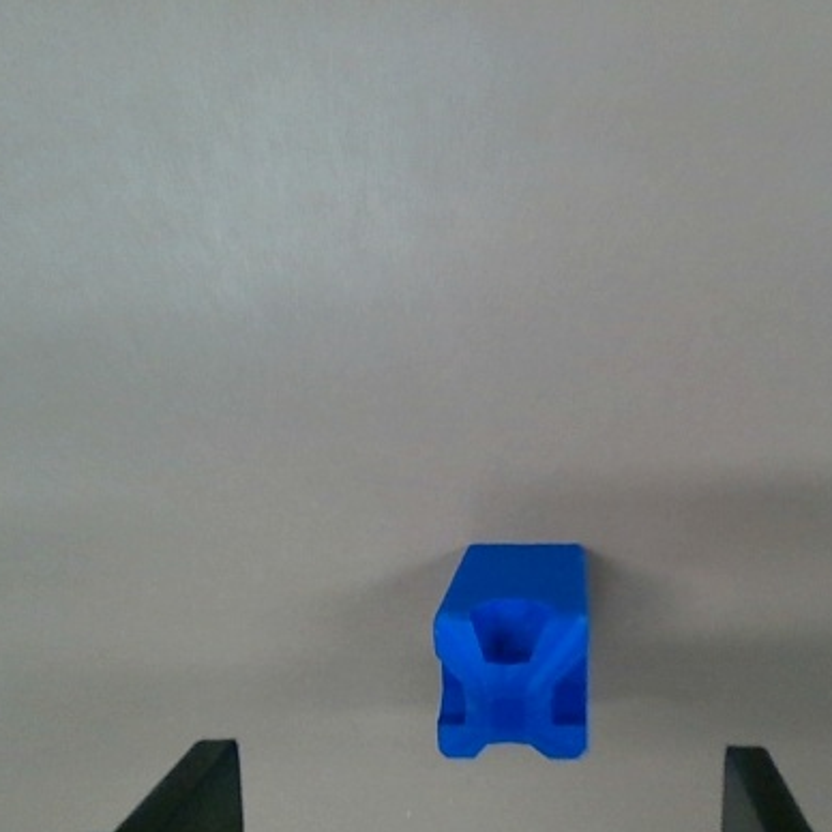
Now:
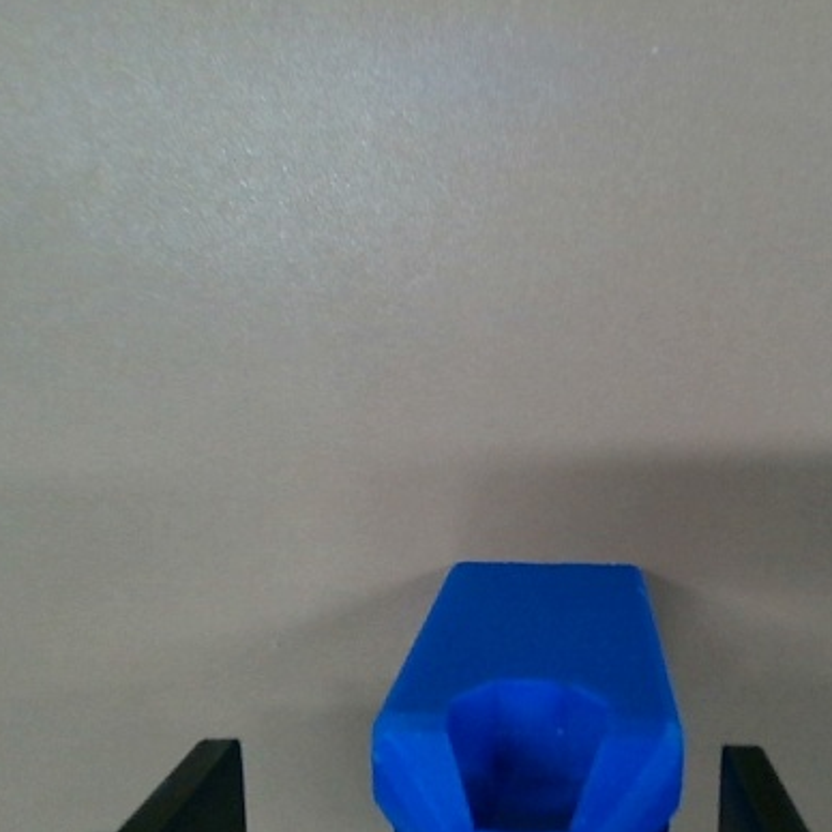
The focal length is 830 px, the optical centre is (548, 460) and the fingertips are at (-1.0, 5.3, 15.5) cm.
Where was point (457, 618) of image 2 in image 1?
[473, 579]
